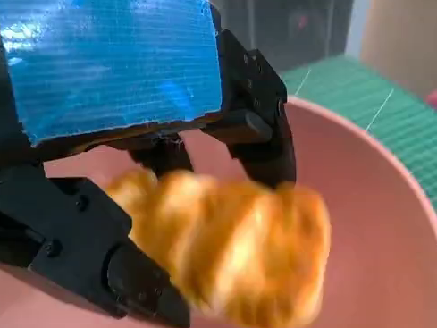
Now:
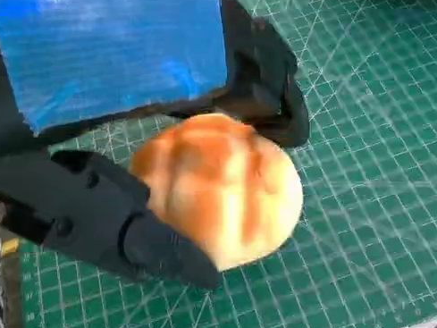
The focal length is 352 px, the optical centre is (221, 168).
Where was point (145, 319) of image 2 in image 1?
out of view
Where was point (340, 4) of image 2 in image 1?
out of view
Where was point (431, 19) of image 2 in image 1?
out of view
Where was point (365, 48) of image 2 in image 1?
out of view
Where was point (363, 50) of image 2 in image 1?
out of view
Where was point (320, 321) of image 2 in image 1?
out of view
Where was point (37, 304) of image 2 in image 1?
out of view
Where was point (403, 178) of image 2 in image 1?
out of view
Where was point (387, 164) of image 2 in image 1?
out of view
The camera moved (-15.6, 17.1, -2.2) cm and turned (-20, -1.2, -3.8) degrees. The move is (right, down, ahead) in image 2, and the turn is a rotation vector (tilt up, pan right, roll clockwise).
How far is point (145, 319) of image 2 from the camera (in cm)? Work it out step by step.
Same point in image 1: out of view, so can't triangulate
Depth ~ 16.2 cm
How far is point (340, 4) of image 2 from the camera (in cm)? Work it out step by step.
Same point in image 1: out of view, so can't triangulate
Depth ~ 23.9 cm
